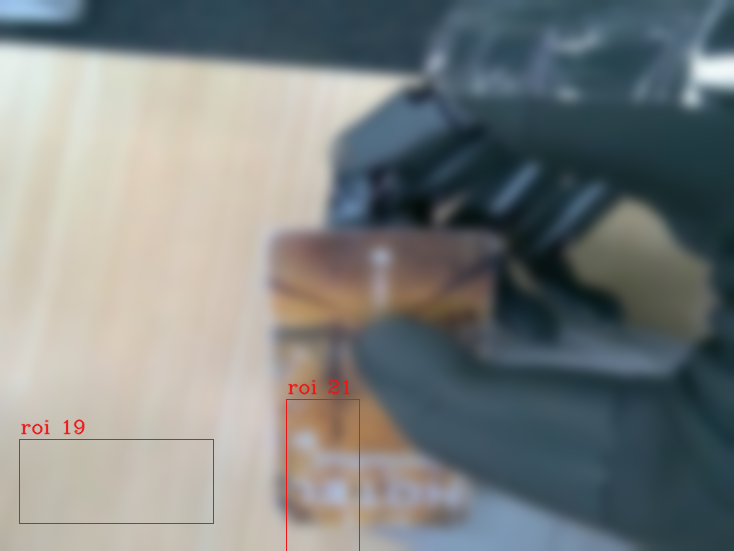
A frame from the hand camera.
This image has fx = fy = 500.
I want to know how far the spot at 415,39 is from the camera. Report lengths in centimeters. 83.8
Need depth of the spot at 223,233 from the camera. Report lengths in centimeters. 20.1
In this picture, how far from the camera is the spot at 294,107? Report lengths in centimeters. 19.3
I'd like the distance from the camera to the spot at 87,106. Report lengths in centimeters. 21.9
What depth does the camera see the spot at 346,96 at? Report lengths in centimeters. 18.8
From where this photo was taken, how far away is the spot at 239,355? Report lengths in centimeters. 19.9
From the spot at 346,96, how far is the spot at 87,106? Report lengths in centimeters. 12.1
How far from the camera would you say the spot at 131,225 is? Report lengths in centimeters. 21.2
